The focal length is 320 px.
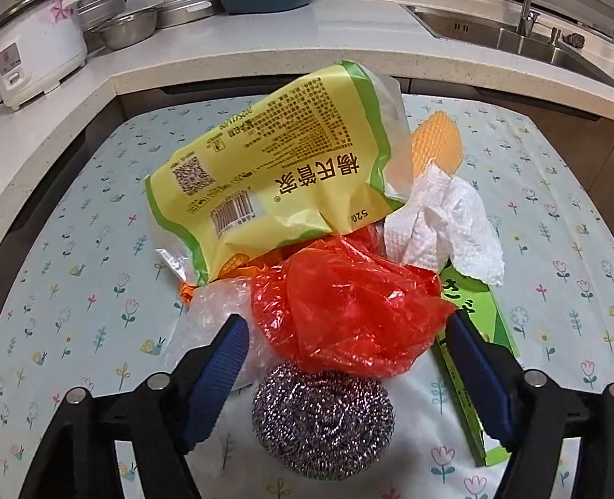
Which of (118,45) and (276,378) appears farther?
(118,45)

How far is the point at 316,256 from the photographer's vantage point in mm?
135

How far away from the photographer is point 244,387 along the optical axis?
0.189 meters

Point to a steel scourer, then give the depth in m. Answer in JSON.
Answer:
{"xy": [323, 417], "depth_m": 0.140}

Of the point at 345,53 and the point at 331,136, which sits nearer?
the point at 331,136

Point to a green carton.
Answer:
(469, 306)

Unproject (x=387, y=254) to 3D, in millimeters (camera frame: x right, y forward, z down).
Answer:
(50, 196, 3)

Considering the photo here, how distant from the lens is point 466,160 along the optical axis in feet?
1.040

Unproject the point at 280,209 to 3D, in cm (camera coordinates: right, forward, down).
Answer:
(-1.6, 18.7, -2.3)

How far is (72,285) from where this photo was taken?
0.250 meters

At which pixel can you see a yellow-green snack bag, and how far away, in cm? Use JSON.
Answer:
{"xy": [282, 183], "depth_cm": 18.7}

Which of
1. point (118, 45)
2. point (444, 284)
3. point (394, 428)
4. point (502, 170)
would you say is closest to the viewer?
point (394, 428)

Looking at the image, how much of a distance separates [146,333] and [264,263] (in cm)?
11.5

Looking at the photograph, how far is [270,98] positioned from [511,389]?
15.1cm

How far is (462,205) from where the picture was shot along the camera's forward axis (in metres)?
0.190

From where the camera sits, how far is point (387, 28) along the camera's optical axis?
0.469m

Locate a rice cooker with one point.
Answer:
[32, 48]

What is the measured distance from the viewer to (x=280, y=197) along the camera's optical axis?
187 millimetres

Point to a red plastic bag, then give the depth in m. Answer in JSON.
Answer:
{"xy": [349, 308], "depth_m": 0.119}

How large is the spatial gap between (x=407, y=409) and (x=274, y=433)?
8.2 centimetres

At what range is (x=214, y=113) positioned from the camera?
422 millimetres

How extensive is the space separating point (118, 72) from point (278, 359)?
1.776 feet
